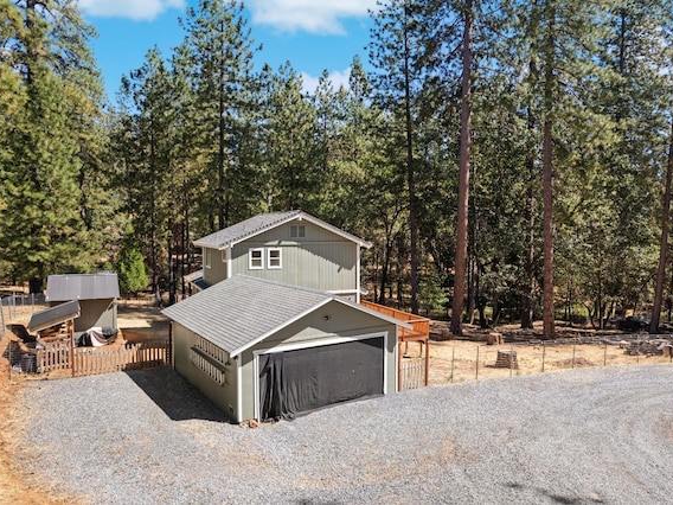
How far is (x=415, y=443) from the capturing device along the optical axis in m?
12.2

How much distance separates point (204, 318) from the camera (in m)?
16.9

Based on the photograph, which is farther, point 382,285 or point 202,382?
point 382,285

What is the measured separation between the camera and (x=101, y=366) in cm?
1820

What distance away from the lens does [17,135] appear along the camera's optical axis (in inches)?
1134

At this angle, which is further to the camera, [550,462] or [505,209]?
[505,209]

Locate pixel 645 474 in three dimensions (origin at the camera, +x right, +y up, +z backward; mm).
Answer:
(6619, -4762, -10547)

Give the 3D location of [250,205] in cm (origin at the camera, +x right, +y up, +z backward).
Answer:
(-611, 333, -3556)

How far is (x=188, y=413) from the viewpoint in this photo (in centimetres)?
1442

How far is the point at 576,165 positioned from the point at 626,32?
38.6ft

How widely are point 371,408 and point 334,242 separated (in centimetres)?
1100

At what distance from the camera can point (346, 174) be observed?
36.0m

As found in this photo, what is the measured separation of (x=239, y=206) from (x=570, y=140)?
21732 millimetres

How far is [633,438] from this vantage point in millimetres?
12467

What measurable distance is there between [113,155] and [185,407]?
27553 mm

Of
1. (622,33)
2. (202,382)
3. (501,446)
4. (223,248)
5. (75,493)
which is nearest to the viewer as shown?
(75,493)

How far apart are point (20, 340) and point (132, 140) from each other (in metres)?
17.7

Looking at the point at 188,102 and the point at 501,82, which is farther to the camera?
the point at 188,102

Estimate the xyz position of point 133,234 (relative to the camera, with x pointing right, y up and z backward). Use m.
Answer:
(-15.91, 1.44, -39.31)

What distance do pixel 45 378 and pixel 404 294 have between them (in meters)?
37.9

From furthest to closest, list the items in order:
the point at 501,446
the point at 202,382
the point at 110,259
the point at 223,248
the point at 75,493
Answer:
1. the point at 110,259
2. the point at 223,248
3. the point at 202,382
4. the point at 501,446
5. the point at 75,493

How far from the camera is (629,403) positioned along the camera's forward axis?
14956 mm

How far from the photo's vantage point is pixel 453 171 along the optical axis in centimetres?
3093
